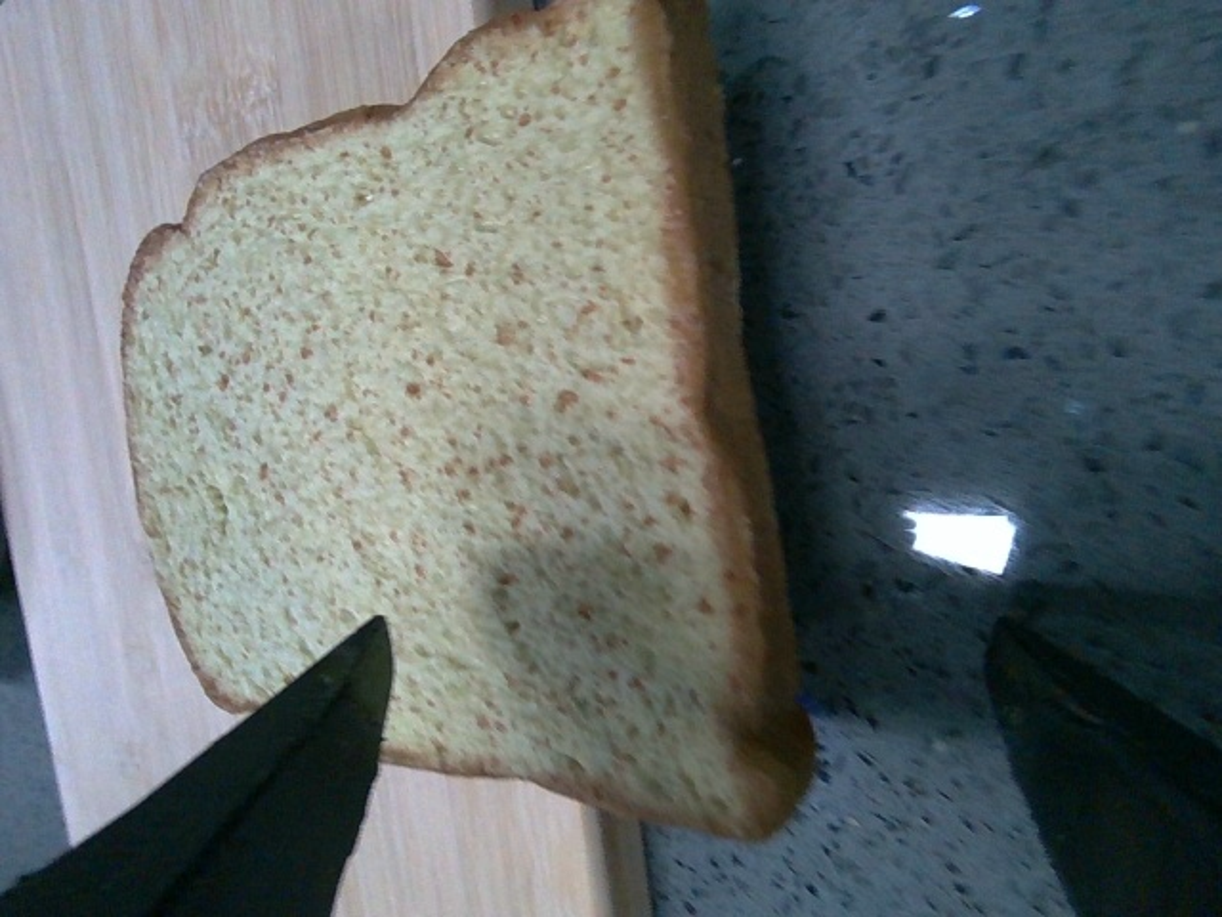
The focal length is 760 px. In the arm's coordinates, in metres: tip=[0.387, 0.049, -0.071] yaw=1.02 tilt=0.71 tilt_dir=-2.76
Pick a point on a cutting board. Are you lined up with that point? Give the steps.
Cutting board: at (125, 94)
Spot straight below the gripper: (671, 638)
Gap right in the image: about -0.159 m
Gap up in the image: about 0.100 m
Image right, in the arm's axes = (cos(yaw), sin(yaw)) = (cos(1.02), sin(1.02)) = (0.523, 0.852)
Image up, in the arm's axes = (-sin(yaw), cos(yaw)) = (-0.852, 0.523)
Move = gap right * image right + gap up * image up = -0.159 * (0.523, 0.852) + 0.100 * (-0.852, 0.523) = (-0.168, -0.083) m
New position = tip + move = (0.387, 0.049) + (-0.168, -0.083) = (0.219, -0.034) m
Length of the move = sqrt((-0.168)^2 + (-0.083)^2) = 0.187 m
Lined up (within 0.02 m)? 0.187 >= 0.02, so no
